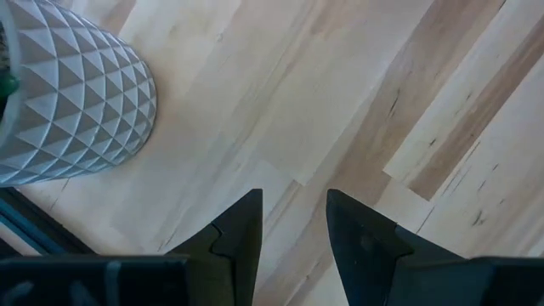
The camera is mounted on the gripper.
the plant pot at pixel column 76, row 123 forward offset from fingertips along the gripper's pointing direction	6.7 cm
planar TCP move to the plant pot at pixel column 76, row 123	13.1 cm left; 1.7 cm up
